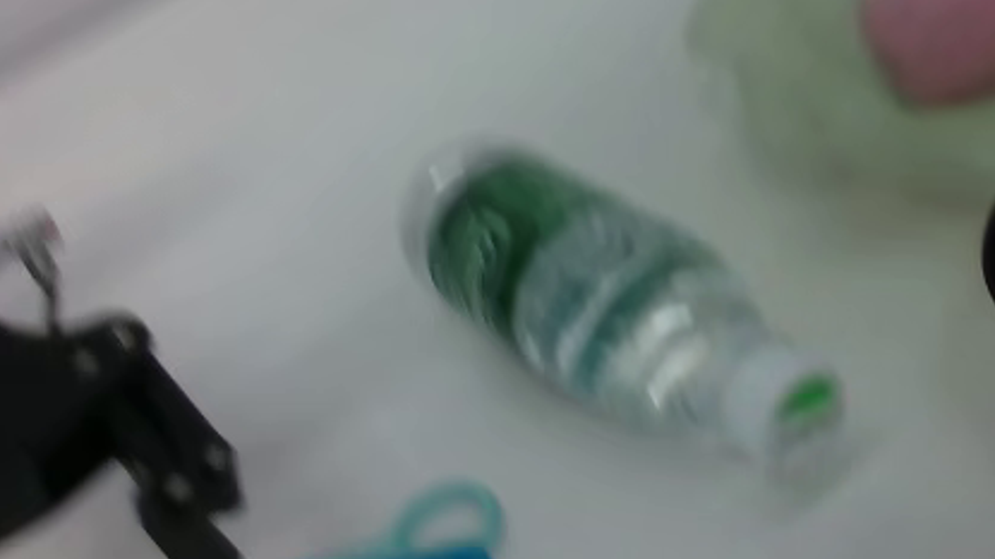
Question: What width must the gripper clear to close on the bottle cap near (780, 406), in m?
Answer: 0.031

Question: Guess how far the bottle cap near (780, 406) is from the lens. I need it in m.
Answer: 0.372

